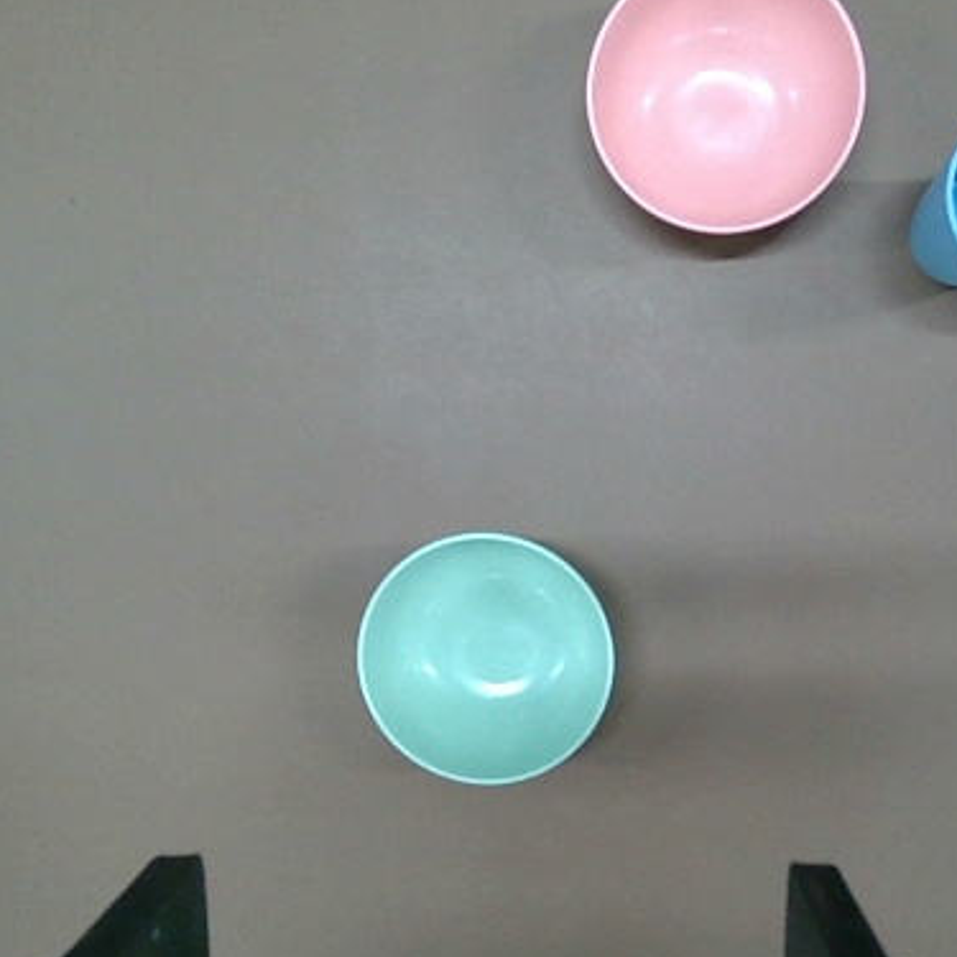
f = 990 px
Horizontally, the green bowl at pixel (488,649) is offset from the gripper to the left.
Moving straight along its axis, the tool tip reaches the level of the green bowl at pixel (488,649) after 40 cm.
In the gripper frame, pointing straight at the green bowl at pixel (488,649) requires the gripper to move down.
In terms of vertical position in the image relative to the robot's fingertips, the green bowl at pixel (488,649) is further up.
